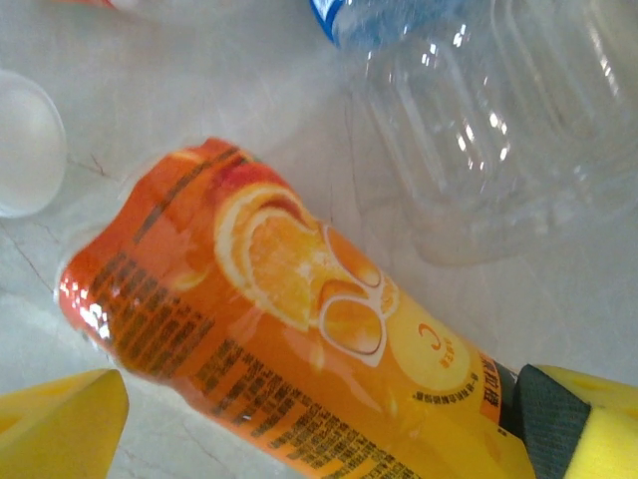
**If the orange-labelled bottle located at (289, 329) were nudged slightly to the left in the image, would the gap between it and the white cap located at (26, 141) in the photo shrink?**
yes

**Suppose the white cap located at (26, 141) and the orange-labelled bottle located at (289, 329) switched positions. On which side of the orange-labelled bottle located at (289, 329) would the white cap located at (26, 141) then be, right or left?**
right

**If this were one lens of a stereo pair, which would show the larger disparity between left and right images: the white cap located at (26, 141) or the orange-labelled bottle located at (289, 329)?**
the orange-labelled bottle

